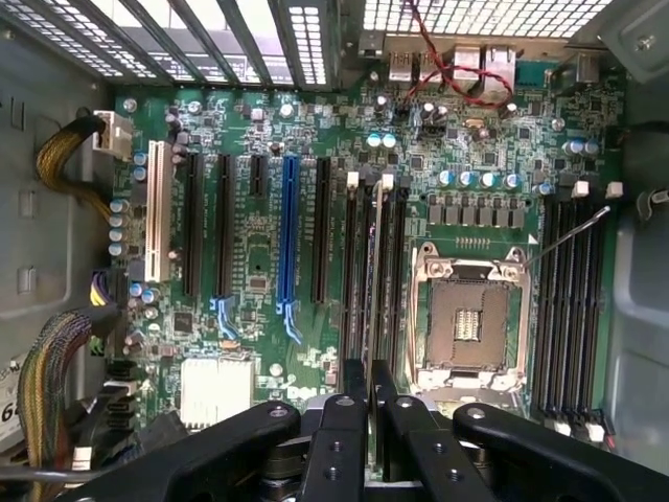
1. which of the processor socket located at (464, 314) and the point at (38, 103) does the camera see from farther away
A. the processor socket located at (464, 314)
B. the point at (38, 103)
A.
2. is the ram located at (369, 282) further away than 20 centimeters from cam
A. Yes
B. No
A.
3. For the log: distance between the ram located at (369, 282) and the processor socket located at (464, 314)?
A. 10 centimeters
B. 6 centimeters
B.
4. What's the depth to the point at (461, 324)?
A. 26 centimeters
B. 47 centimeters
A.
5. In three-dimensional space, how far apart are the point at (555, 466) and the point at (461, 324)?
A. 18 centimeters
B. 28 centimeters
A.
